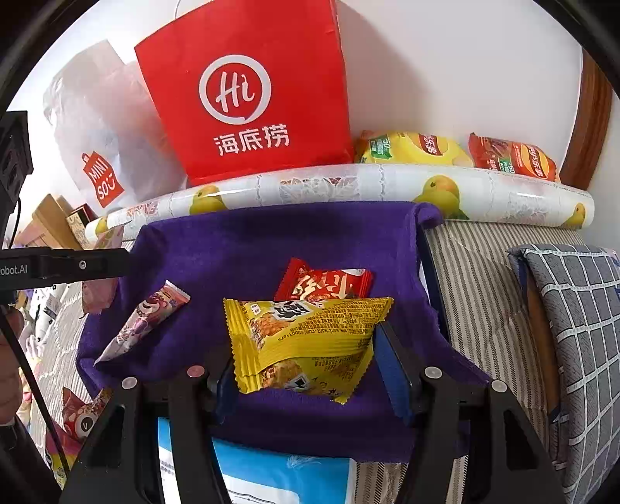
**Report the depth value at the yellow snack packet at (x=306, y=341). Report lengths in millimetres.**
approximately 90 millimetres

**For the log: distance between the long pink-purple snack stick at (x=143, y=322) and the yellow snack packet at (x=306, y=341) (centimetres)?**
approximately 17.8 centimetres

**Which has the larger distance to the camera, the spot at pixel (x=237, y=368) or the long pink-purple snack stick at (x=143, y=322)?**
the long pink-purple snack stick at (x=143, y=322)

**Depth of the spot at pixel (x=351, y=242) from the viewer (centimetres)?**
approximately 22.5 centimetres

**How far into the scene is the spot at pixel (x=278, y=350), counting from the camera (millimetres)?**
approximately 83 millimetres

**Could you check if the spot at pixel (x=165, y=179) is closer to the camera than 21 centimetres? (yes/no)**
no

